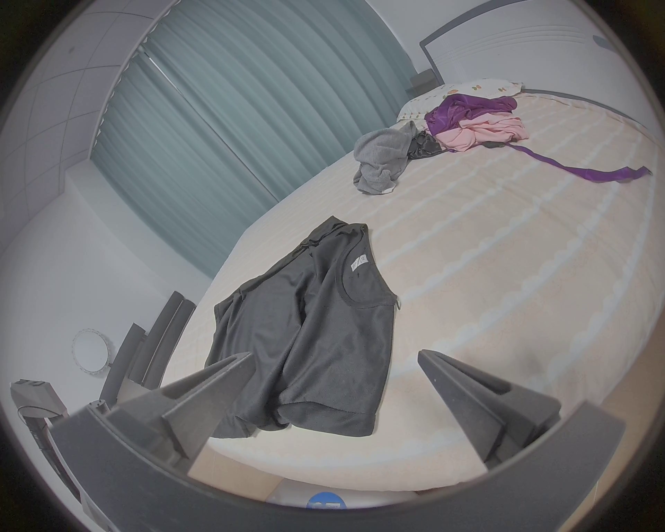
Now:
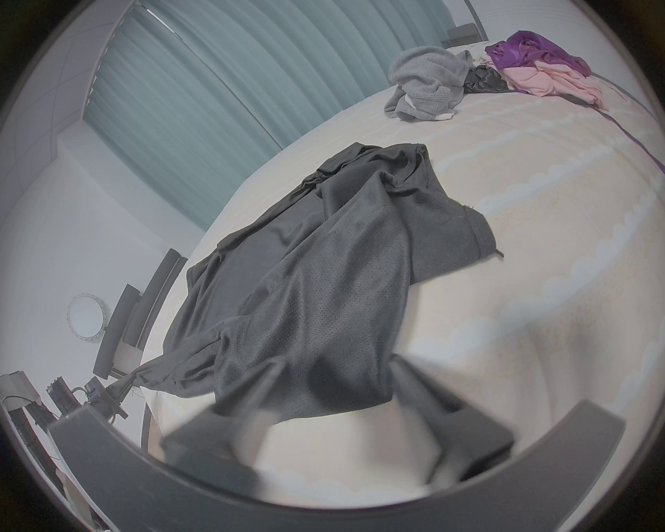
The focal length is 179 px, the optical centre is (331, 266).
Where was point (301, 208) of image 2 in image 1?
[300, 262]
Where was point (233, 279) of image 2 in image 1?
[259, 309]
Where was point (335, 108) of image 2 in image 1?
[319, 162]
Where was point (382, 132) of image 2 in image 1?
[350, 203]
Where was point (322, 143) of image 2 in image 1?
[311, 206]
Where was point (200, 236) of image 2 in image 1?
[203, 280]
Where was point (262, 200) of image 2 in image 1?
[270, 253]
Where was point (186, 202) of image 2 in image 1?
[190, 248]
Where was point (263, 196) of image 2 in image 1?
[269, 249]
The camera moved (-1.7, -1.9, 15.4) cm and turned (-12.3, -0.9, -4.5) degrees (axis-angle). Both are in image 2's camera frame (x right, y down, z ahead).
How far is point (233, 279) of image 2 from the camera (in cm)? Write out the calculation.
Same point in image 1: (259, 309)
Lens distortion: too large to triangulate
Estimated depth ≈ 25.2 cm
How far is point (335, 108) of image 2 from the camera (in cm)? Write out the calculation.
Same point in image 1: (319, 162)
Lens distortion: too large to triangulate
Estimated depth ≈ 107.0 cm
